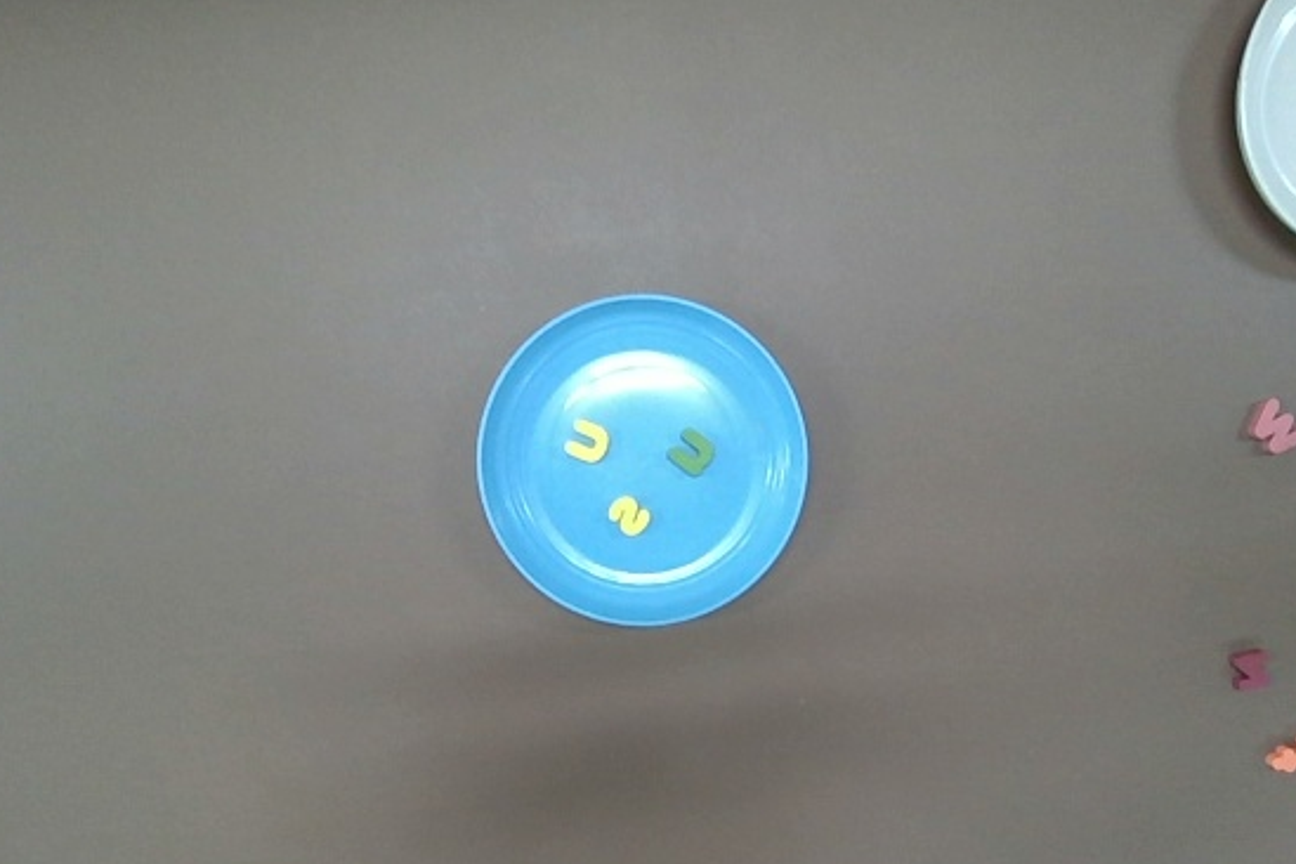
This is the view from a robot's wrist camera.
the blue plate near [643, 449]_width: 19.7 centimeters
